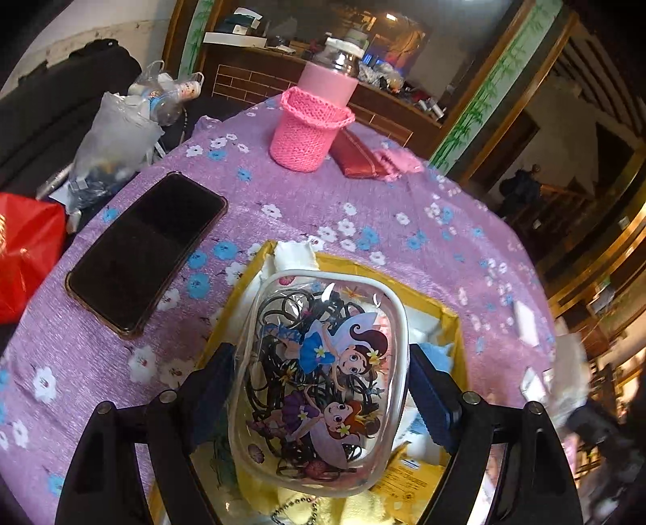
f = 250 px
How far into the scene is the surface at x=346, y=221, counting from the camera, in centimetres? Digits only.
28.6
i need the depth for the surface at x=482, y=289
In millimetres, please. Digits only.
331
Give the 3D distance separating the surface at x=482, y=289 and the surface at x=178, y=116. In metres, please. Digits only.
1.107
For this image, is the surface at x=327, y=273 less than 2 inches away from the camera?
No.
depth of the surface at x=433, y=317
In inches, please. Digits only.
8.1
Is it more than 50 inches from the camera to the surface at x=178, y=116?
No.
